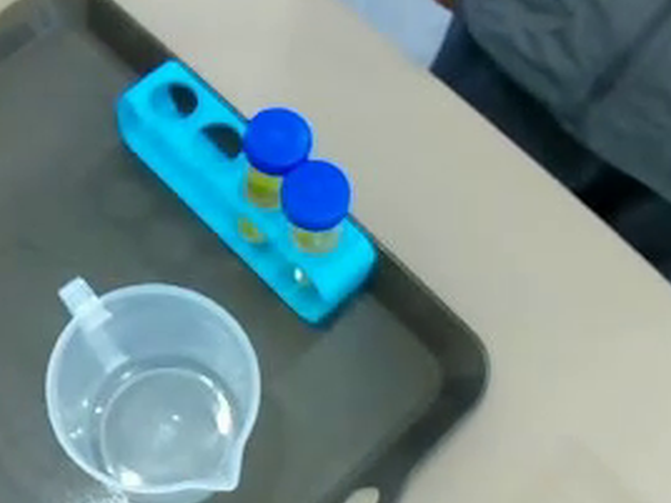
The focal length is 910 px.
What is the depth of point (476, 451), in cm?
50.5
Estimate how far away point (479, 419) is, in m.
0.511
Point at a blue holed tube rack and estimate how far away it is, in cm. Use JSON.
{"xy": [181, 128], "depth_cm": 50.9}
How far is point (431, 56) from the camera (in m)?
1.667
